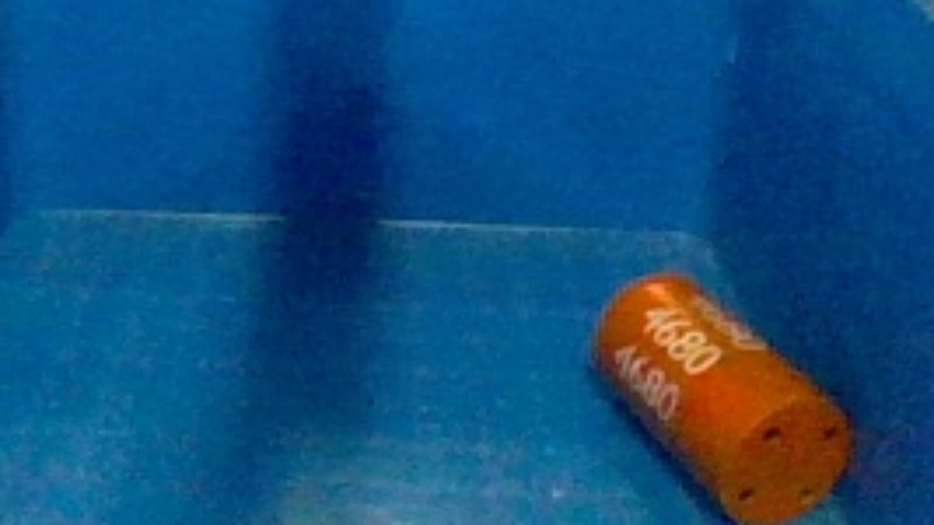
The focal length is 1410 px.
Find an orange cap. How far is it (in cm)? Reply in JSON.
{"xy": [725, 404], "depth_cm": 41.1}
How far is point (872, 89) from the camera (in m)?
0.41
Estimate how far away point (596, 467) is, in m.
0.45
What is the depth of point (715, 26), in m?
0.56
